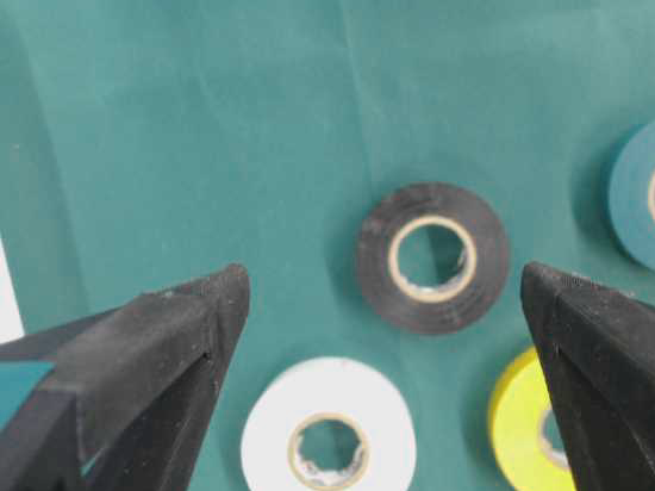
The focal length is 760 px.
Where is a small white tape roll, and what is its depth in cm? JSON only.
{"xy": [326, 387], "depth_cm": 33.4}
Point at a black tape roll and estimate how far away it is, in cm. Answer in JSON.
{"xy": [445, 308], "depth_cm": 33.1}
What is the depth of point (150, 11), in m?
0.338
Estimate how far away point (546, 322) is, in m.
0.146
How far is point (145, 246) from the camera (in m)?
0.347
